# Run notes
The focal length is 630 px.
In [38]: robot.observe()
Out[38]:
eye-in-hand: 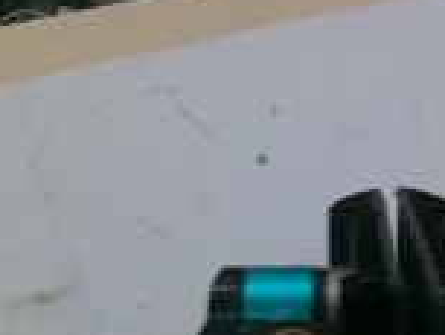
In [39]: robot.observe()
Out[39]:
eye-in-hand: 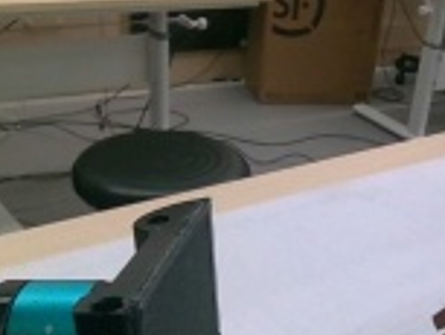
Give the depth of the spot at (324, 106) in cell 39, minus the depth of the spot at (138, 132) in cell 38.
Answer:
244.8 centimetres
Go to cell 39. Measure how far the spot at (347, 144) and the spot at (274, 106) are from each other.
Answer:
44.1 centimetres
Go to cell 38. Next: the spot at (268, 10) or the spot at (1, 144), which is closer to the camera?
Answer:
The spot at (1, 144)
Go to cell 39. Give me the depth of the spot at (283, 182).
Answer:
61.5 centimetres
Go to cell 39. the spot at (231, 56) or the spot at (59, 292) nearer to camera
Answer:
The spot at (59, 292)
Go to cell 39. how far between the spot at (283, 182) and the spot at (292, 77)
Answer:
215.6 centimetres
